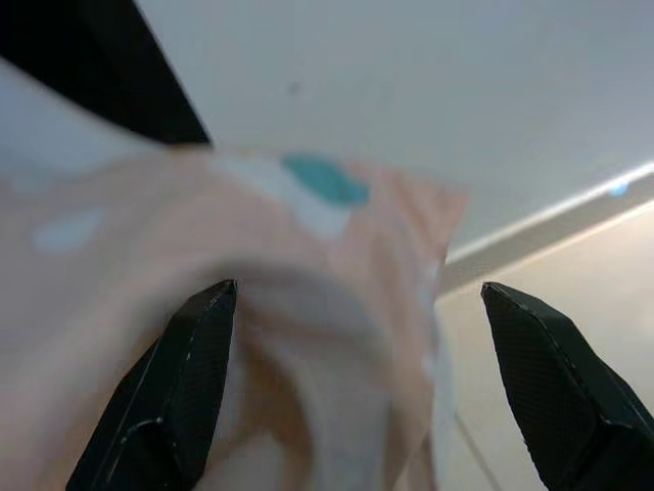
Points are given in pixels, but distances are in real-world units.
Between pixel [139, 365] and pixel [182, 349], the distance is 0.8 cm.
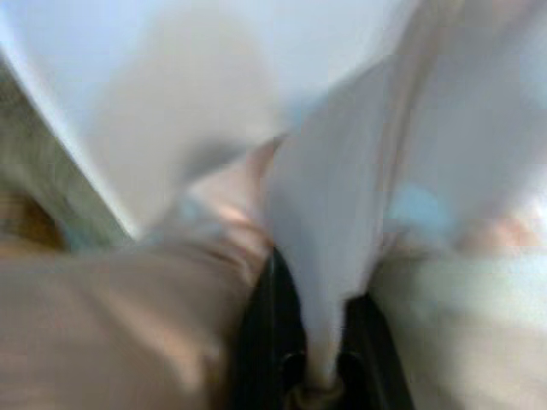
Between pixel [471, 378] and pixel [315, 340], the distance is 3.9 cm.
